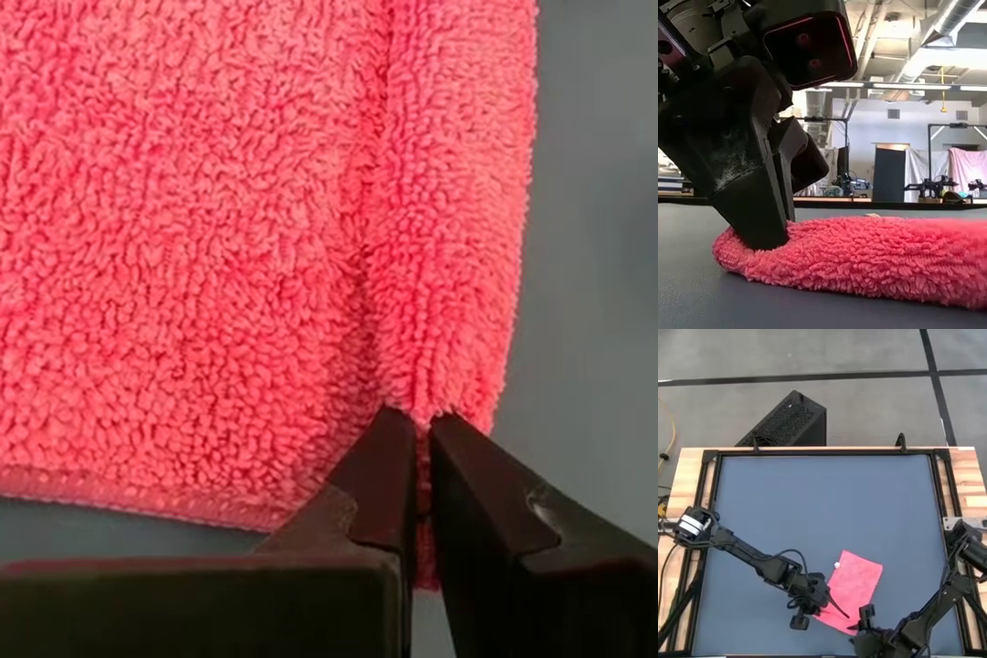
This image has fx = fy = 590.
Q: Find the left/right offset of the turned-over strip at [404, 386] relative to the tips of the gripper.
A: Left: 0.3 cm
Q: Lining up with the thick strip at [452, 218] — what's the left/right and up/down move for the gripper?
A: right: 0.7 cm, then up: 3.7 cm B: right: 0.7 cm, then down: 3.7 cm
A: A
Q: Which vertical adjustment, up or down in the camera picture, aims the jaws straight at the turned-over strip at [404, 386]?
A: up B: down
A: A
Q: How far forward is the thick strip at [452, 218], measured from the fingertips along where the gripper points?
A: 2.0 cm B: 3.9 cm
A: A
